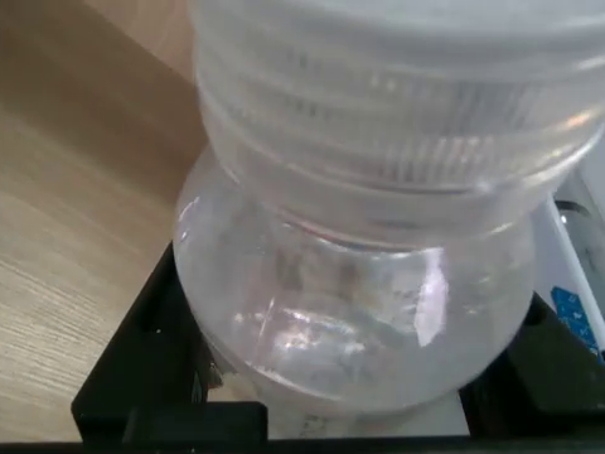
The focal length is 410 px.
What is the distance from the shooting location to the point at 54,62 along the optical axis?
0.411 metres

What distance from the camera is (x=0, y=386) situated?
0.922 feet

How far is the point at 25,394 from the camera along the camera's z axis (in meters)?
0.289

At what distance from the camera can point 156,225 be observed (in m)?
0.422

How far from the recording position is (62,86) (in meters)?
0.407
